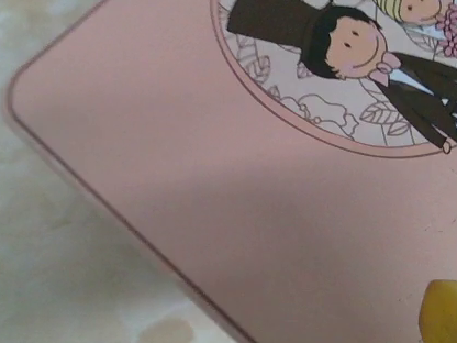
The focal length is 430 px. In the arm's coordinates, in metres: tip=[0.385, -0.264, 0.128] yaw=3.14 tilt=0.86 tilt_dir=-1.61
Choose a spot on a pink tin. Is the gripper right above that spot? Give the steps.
Pink tin: at (188, 216)
Where the gripper would land: (201, 305)
Offset right in the picture: about -0.004 m
Offset up in the picture: about 0.025 m
Picture right, in the arm's axes = (cos(yaw), sin(yaw)) = (cos(3.14), sin(3.14)) = (-1.000, 0.002)
Picture up, in the arm's axes = (-sin(yaw), cos(yaw)) = (-0.002, -1.000)
Move = offset right * picture right + offset up * picture up = -0.004 * (-1.000, 0.002) + 0.025 * (-0.002, -1.000) = (0.004, -0.025) m
New position = tip + move = (0.385, -0.264) + (0.004, -0.025) = (0.389, -0.289) m
Length of the move = sqrt(0.004^2 + (-0.025)^2) = 0.025 m
Lined up (within 0.02 m)? 0.025 >= 0.02, so no
